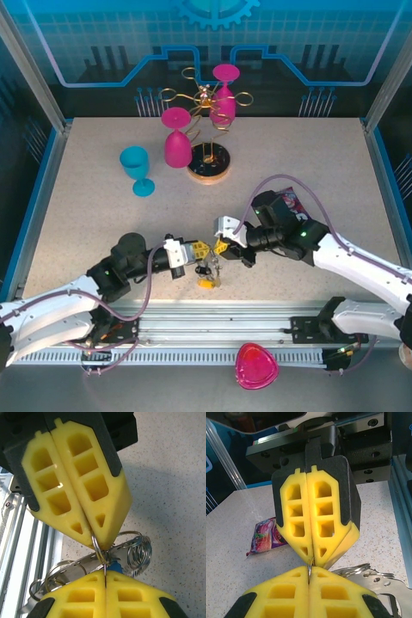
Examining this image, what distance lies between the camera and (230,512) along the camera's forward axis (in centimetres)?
64.9

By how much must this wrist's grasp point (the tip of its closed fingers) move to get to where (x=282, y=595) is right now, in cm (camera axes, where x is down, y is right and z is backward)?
(0.2, -1.2, 2.0)

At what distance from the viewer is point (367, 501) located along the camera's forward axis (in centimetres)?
44.6

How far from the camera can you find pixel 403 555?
0.297m

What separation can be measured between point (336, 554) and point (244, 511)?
575 millimetres

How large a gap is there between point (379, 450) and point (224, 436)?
0.823 meters

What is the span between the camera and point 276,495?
11.1 cm

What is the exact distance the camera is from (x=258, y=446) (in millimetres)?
120

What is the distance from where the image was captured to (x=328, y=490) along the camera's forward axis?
10.4 cm

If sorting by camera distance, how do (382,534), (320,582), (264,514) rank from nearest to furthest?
1. (320,582)
2. (382,534)
3. (264,514)

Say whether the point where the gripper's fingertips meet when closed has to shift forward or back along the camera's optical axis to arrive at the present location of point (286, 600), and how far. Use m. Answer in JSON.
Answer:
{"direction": "back", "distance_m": 0.033}

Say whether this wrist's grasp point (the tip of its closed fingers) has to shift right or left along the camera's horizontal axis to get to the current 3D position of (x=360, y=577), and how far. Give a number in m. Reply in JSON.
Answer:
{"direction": "right", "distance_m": 0.031}

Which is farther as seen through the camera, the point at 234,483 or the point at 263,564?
the point at 234,483

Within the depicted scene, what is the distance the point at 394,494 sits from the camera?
0.440 m

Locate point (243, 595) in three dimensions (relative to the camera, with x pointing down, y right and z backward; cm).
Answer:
(3.1, -2.5, -6.3)

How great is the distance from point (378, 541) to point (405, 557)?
0.180 ft

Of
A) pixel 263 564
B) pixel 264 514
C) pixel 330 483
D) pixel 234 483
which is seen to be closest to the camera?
pixel 330 483

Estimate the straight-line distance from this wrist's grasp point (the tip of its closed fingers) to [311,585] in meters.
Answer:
0.024

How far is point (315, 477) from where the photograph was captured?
0.100m

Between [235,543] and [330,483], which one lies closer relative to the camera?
[330,483]

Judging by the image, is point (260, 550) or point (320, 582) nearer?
point (320, 582)

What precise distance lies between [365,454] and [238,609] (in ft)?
0.385

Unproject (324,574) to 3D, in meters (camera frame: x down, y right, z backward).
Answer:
(0.029, 0.008, -0.081)

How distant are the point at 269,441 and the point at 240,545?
1.312 feet

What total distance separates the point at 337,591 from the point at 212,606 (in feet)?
1.154

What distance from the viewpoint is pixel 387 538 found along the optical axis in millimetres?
330

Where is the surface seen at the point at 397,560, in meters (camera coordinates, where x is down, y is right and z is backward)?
(0.078, 0.152, -0.287)
